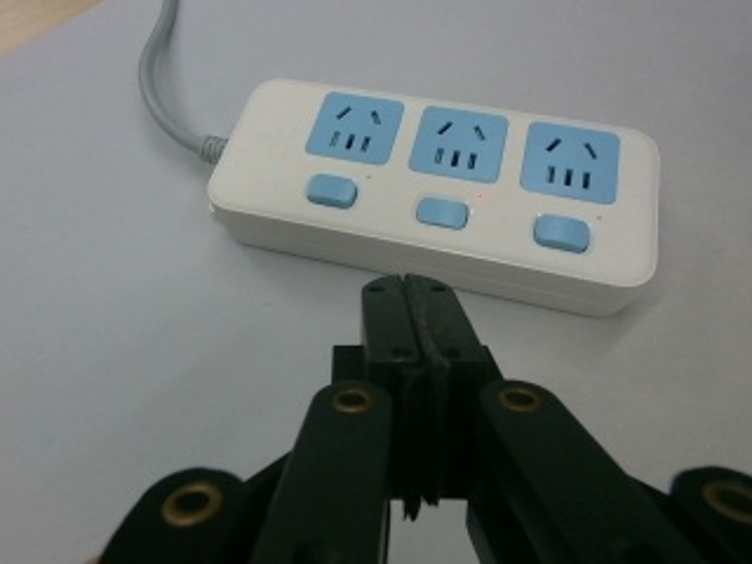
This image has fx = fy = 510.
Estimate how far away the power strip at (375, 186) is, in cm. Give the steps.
True span ≈ 16.4 cm
Edge pixels: (218, 163), (657, 228)
Span in pixels = √((657 − 218)² + (228 − 163)²) = 444 px
Depth = focal length × true span ÷ span in pixels = 510 × 16.4 ÷ 444 = 18.8 cm
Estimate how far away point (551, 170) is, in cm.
19.0
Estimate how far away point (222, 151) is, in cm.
21.7
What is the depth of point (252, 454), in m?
0.178
